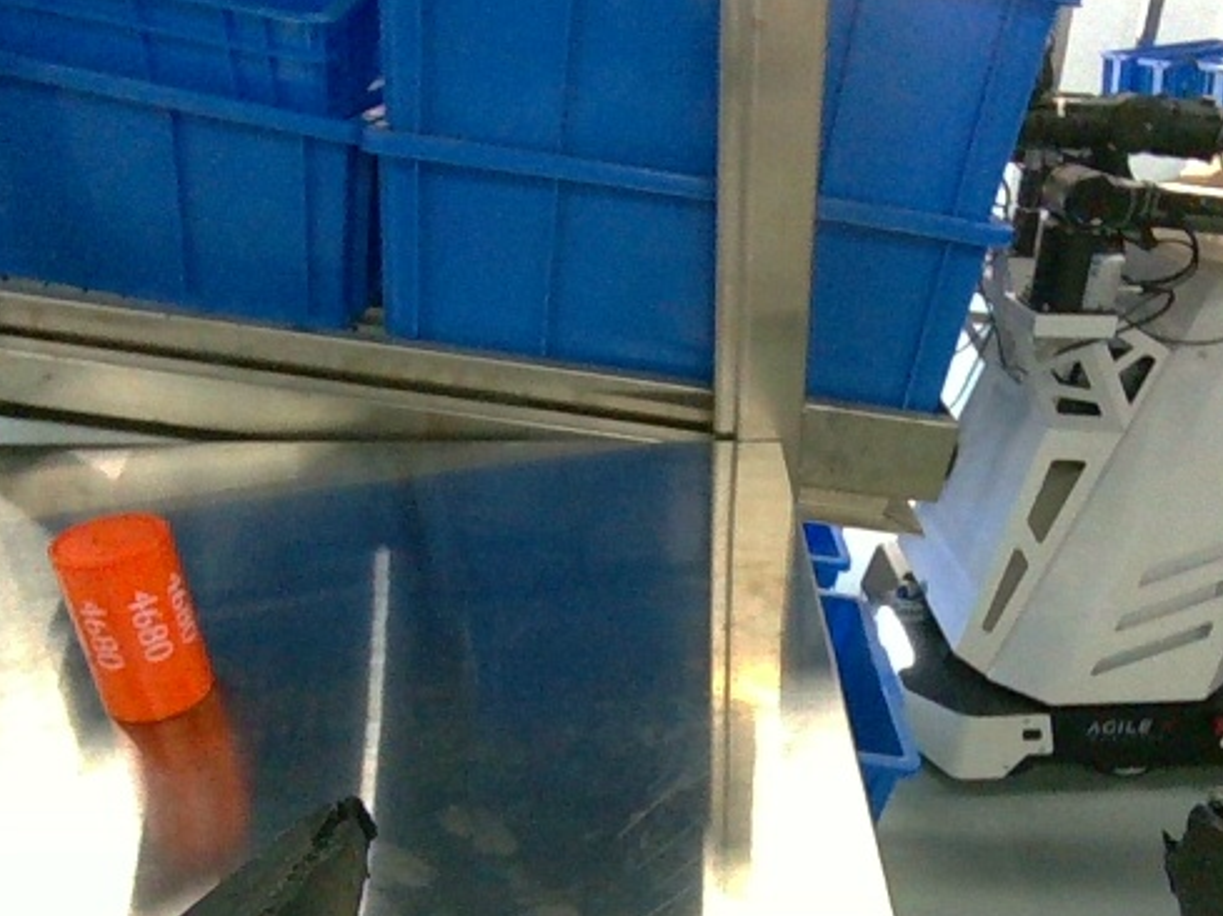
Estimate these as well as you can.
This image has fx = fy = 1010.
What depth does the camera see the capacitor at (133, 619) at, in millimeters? Roughly 425 millimeters.
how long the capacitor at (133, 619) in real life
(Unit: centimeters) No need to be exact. around 10 centimeters
